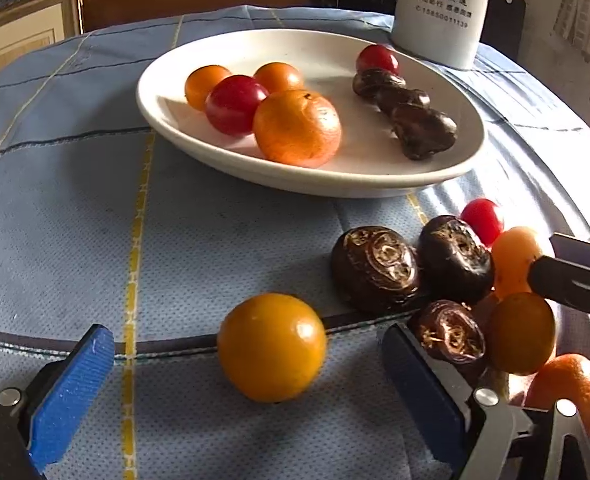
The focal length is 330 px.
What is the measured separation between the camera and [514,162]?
0.799 feet

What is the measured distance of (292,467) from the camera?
97 mm

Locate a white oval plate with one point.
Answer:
(457, 162)

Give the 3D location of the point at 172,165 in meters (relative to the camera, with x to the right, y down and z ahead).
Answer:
(-0.075, -0.046, 0.189)

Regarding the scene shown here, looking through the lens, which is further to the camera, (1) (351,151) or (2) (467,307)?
(1) (351,151)

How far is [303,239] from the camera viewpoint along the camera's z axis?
16.3 centimetres

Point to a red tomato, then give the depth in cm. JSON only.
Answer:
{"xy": [483, 220], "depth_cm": 15.8}

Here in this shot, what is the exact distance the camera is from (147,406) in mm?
103

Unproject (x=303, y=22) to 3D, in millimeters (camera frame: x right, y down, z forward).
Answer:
(25, -341, 442)

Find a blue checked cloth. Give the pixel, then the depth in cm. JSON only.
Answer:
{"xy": [37, 232], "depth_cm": 14.6}

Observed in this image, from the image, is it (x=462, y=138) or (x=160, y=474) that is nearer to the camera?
(x=160, y=474)

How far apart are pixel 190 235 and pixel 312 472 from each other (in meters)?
0.12

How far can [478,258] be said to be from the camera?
14.1 cm

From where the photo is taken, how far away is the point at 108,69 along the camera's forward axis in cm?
29.1

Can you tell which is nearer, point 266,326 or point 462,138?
point 266,326

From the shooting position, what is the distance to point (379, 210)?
182 millimetres

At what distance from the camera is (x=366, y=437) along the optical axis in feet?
0.35

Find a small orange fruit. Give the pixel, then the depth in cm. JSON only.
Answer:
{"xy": [271, 347], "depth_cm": 9.4}

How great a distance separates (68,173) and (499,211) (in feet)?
0.88

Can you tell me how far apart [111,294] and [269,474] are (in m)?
0.10

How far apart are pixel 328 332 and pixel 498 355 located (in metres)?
0.08
